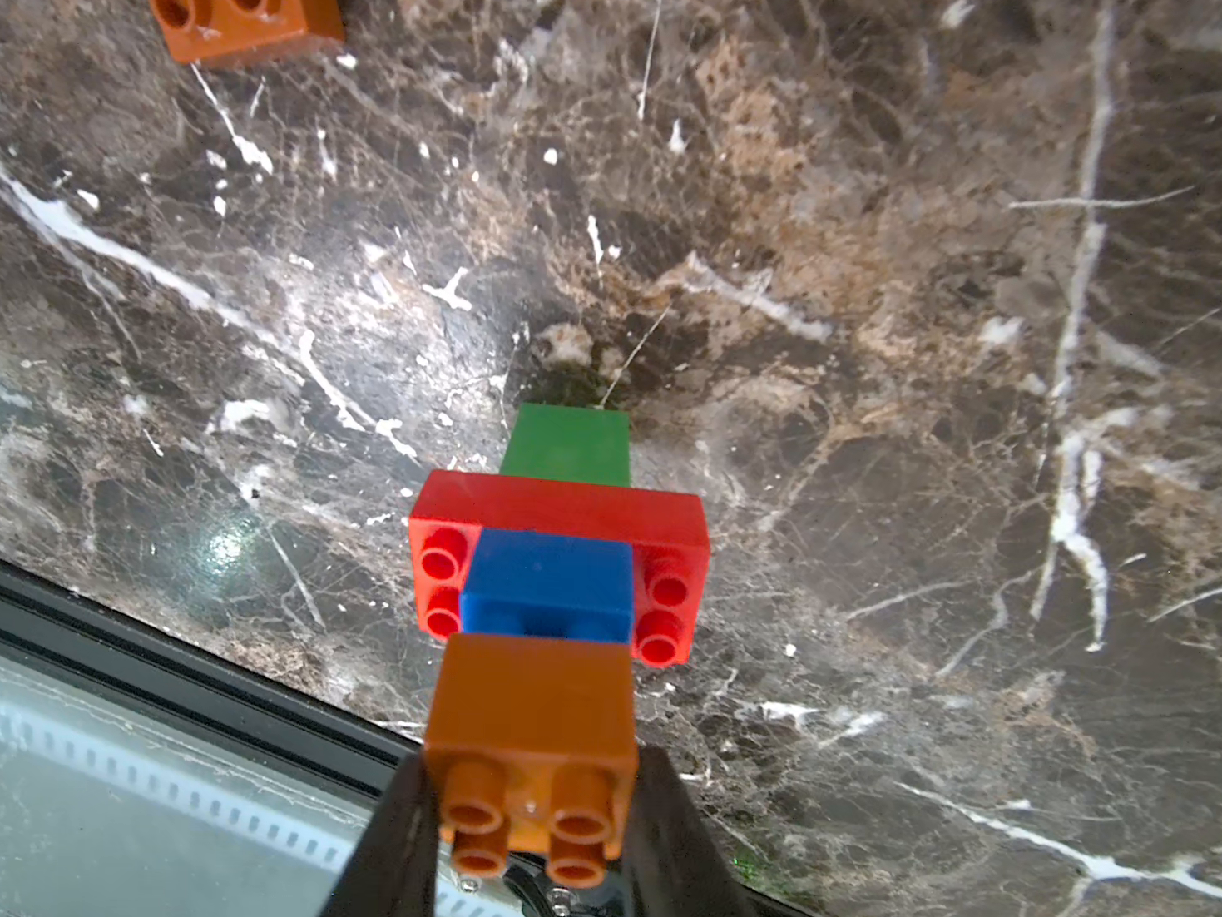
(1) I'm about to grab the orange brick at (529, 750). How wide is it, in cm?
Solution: Probably around 3.1 centimetres.
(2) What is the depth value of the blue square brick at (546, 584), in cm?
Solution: Roughly 10.4 centimetres from the viewpoint.
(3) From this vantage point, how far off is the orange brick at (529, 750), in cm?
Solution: Maybe 8.2 centimetres.
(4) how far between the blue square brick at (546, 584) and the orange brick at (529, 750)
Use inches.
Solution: Best guess: 1.1 inches.
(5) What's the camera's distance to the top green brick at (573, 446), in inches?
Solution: I'd say 5.9 inches.
